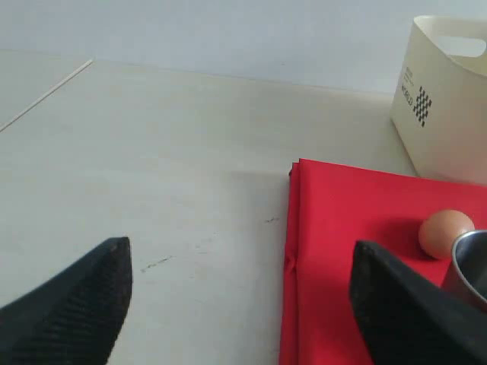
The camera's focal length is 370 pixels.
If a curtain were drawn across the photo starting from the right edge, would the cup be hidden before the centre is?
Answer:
Yes
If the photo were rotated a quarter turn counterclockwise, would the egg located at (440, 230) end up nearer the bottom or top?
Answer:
Top
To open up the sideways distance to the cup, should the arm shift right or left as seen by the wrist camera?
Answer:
Left
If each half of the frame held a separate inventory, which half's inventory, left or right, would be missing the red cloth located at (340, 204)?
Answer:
Left
